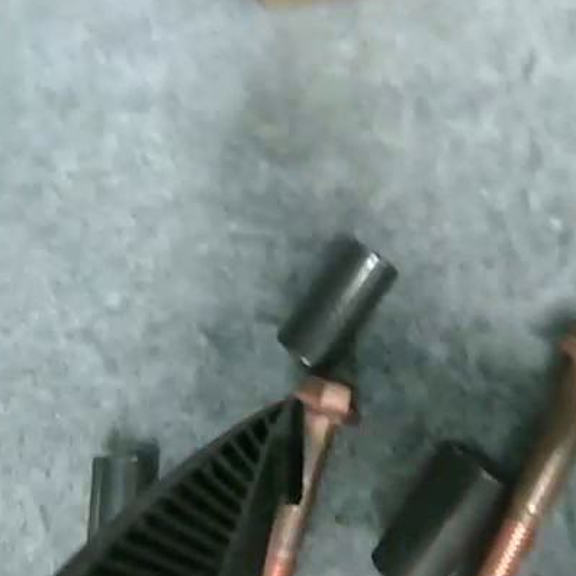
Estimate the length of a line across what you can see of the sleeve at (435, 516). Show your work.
Physical span ~ 1.9 cm
Edge pixels: (403, 496), (475, 541)
Span in the image = sqrt((475 - 403)**2 + (541 - 496)**2) = 85 px
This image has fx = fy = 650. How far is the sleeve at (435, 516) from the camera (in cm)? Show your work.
Distance from the camera = focal length * physical span / span in the image = 650 * 1.9 / 85 = 14.5 cm
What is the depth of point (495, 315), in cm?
16.4
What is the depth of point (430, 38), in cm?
18.6
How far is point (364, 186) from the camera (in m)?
0.185
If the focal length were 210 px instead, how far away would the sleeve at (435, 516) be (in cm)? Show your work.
Distance from the camera = focal length * physical span / span in the image = 210 * 1.9 / 85 = 4.7 cm
